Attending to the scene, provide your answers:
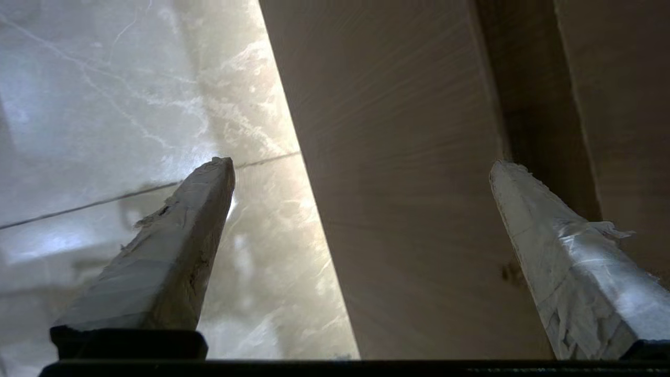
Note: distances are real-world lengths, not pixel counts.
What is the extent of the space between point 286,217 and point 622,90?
1.522 ft

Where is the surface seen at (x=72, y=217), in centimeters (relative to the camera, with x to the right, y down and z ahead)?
(-34.3, 3.4, 43.6)

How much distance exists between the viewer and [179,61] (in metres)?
0.49

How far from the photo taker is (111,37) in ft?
1.52

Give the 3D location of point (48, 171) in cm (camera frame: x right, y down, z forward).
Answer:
(-36.9, -2.5, 43.0)

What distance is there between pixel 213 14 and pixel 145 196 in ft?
0.95

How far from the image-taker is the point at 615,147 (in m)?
0.11

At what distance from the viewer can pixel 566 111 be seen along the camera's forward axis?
124 millimetres

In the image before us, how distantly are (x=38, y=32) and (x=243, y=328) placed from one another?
1.580ft

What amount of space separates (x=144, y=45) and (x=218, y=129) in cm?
15.1

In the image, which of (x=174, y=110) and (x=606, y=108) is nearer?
(x=606, y=108)

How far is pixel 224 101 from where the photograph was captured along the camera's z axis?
0.51m

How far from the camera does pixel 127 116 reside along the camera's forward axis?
1.523 ft

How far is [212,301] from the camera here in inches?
19.38

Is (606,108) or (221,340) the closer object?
(606,108)

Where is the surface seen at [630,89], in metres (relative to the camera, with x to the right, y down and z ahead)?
(0.090, -0.031, 0.104)

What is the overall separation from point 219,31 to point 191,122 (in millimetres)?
149

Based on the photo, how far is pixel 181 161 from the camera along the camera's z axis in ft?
1.59

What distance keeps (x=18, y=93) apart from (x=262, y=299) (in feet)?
1.36

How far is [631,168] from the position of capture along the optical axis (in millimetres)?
110
